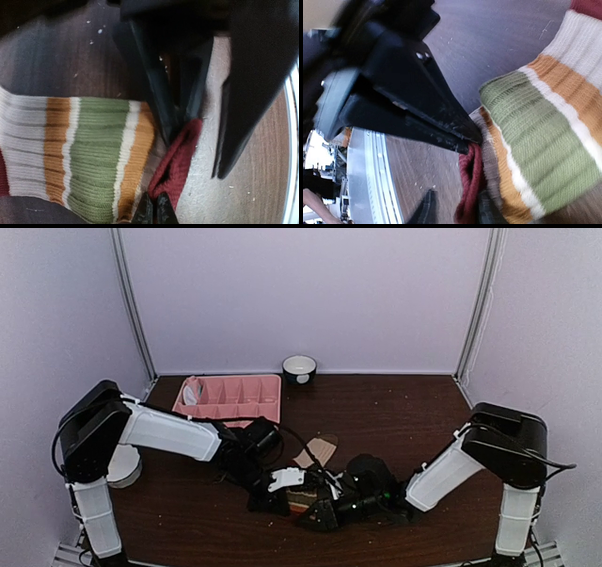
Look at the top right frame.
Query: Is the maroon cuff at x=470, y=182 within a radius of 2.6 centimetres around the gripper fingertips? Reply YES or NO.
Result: YES
